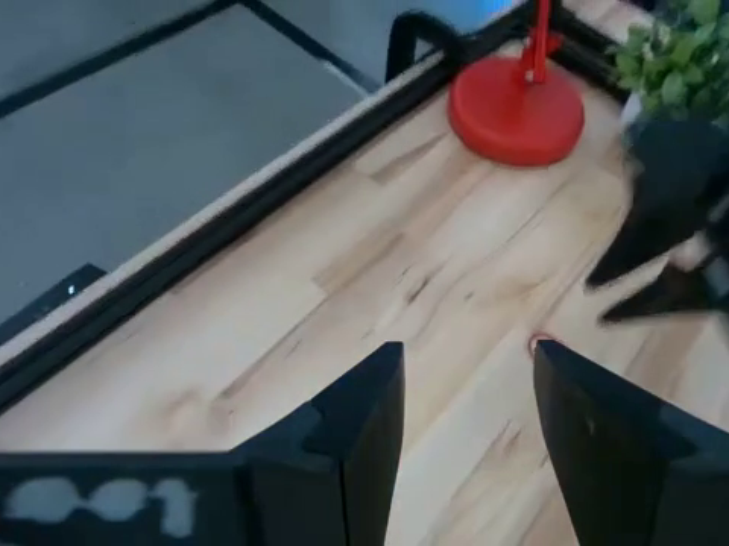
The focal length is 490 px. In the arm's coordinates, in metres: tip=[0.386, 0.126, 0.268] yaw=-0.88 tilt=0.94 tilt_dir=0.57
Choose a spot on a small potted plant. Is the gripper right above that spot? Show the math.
Small potted plant: at (702, 65)
Going straight down, the gripper lands at: (380, 520)
Error right in the picture ≈ 0.249 m
Error up in the picture ≈ 0.345 m
Picture right, in the arm's axes = (cos(yaw), sin(yaw)) = (cos(-0.88), sin(-0.88)) = (0.637, -0.771)
Picture up, in the arm's axes = (-sin(yaw), cos(yaw)) = (0.771, 0.637)
Move = error right × picture right + error up × picture up = 0.249 × (0.637, -0.771) + 0.345 × (0.771, 0.637) = (0.425, 0.028) m
New position = tip + move = (0.386, 0.126) + (0.425, 0.028) = (0.811, 0.154) m
Distance to move = √(0.425² + 0.028²) = 0.426 m
Lined up (within 0.02 m)? 0.426 ≥ 0.02, so no
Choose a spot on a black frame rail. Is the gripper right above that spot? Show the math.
Black frame rail: at (6, 385)
Going straight down, the gripper lands at: (380, 520)
Error right in the picture ≈ -0.264 m
Error up in the picture ≈ 0.077 m
Picture right, in the arm's axes = (cos(yaw), sin(yaw)) = (cos(-0.88), sin(-0.88)) = (0.637, -0.771)
Picture up, in the arm's axes = (-sin(yaw), cos(yaw)) = (0.771, 0.637)
Move = error right × picture right + error up × picture up = -0.264 × (0.637, -0.771) + 0.077 × (0.771, 0.637) = (-0.109, 0.253) m
New position = tip + move = (0.386, 0.126) + (-0.109, 0.253) = (0.277, 0.379) m
Distance to move = √((-0.109)² + 0.253²) = 0.275 m
Lined up (within 0.02 m)? 0.275 ≥ 0.02, so no
